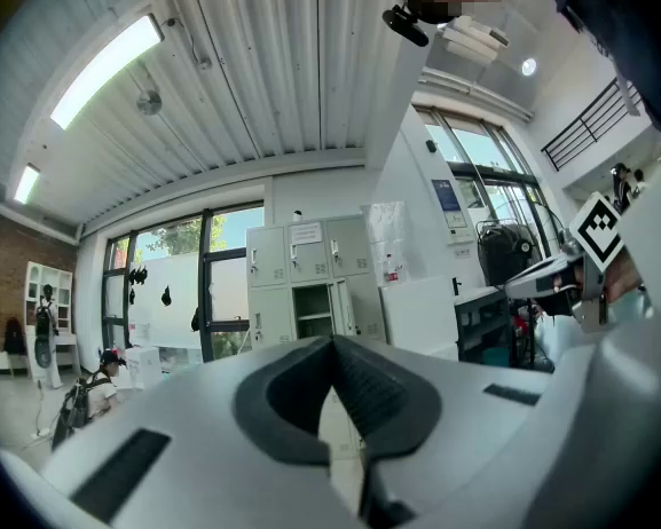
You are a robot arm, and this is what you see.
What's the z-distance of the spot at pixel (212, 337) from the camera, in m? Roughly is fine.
1.81 m
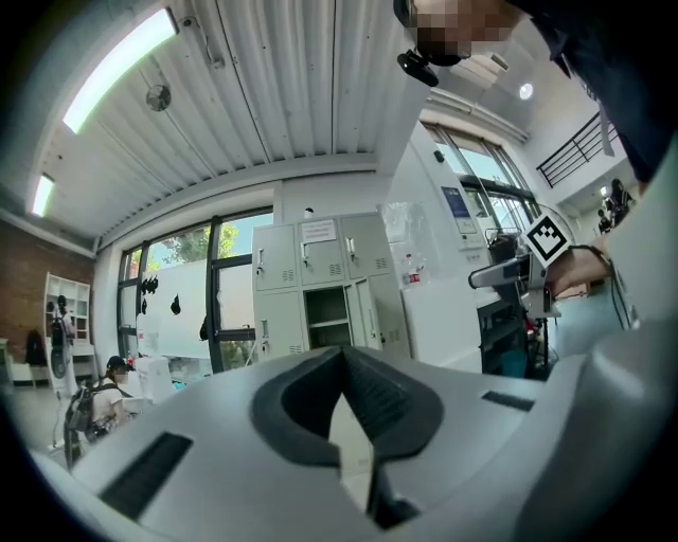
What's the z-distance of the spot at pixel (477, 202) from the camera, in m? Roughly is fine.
2.16 m
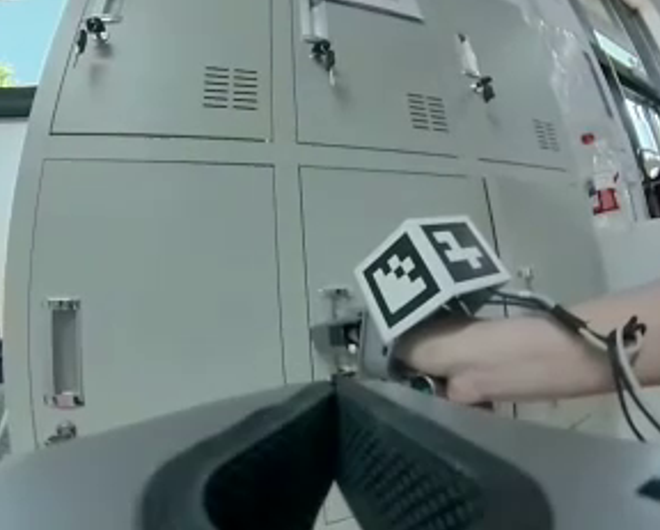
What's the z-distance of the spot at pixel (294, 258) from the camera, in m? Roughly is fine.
0.38 m
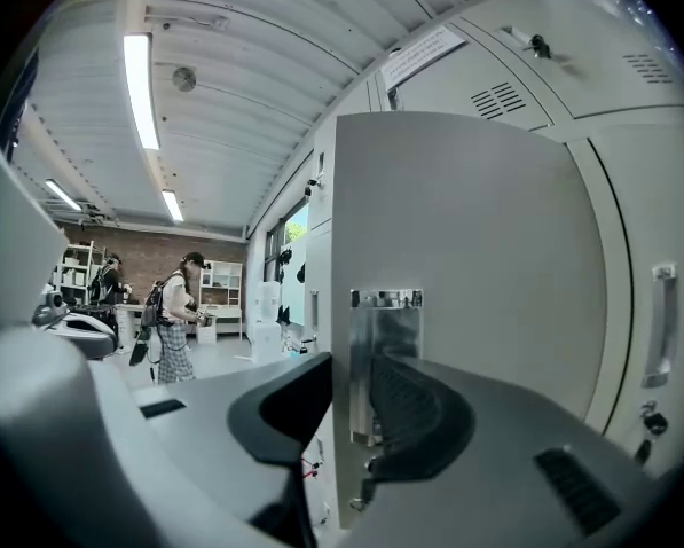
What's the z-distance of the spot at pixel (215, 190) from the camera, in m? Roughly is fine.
2.50 m
